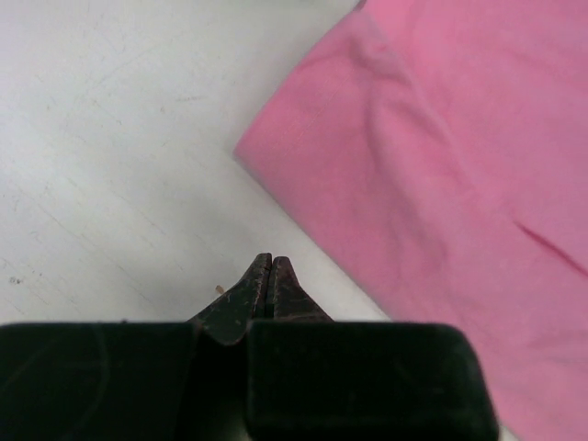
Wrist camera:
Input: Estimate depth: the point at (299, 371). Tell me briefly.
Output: It's 1.3 inches away.
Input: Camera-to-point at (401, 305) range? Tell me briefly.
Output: Roughly 7.8 inches.
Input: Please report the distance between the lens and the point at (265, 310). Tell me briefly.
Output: Around 3.6 inches.
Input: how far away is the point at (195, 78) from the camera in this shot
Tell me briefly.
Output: About 7.9 inches.
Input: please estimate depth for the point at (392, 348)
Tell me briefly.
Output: Roughly 1.3 inches.
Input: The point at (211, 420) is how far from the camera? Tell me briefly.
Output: Depth: 2.1 inches.
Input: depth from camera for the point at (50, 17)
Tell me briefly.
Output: It's 8.1 inches away.
